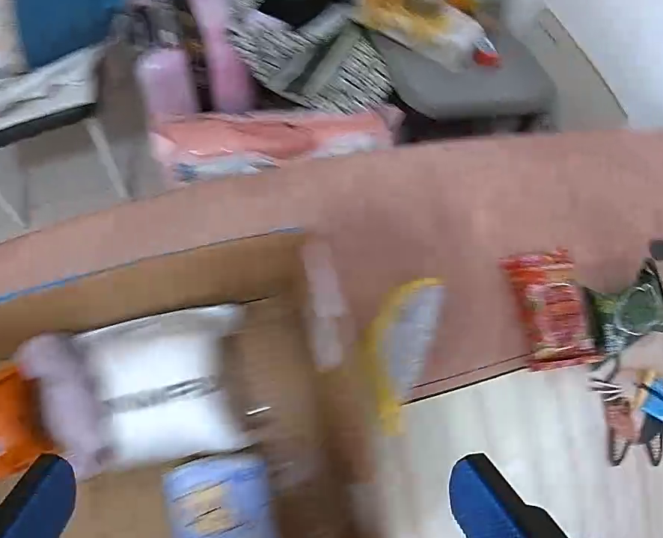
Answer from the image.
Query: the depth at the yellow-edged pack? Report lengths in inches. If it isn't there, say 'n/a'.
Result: 14.4
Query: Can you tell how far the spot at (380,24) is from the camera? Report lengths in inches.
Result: 35.4
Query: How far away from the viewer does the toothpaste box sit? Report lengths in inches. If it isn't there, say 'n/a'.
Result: n/a
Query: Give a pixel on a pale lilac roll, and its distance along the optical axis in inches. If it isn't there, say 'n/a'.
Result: (66,402), 11.4 inches
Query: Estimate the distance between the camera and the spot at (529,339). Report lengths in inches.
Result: 15.8
